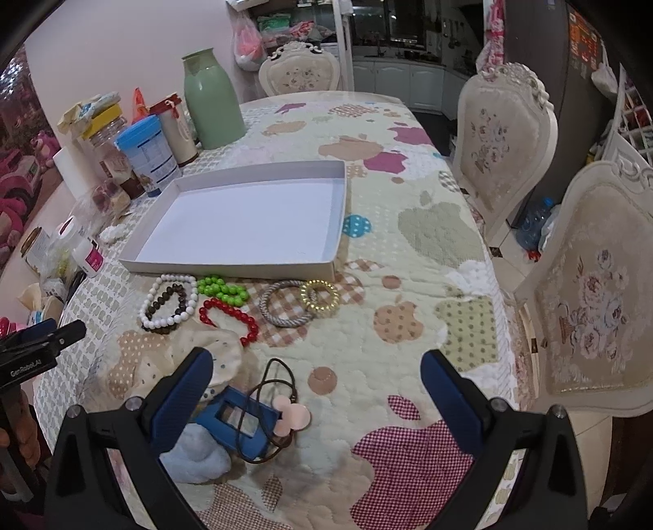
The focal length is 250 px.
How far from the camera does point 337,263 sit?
0.284 metres

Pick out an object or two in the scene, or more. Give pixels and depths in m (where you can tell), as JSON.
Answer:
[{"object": "pink pendant", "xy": [292, 416], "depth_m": 0.185}, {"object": "silver bangle", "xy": [285, 307]}, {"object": "tray", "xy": [227, 269], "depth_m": 0.270}]

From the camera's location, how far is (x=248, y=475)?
16.3 cm

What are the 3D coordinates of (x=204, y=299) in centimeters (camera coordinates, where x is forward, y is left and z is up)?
(27.7, 13.2, -2.5)

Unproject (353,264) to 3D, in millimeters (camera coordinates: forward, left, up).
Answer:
(280, -44, 16)

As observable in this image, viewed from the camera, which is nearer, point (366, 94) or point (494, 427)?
point (494, 427)

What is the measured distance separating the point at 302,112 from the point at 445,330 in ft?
2.301

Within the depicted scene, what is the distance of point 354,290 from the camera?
0.854ft

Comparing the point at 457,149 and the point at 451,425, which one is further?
the point at 457,149

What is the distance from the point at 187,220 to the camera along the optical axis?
37.2 centimetres

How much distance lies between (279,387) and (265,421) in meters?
0.042

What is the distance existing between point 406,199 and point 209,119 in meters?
0.507

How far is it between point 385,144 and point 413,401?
46.2 cm

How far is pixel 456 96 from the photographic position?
189.6 centimetres

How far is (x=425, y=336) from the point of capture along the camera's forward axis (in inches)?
8.67

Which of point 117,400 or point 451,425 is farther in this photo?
point 117,400

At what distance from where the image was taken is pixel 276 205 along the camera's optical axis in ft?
1.167

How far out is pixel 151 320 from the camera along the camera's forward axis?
10.57 inches
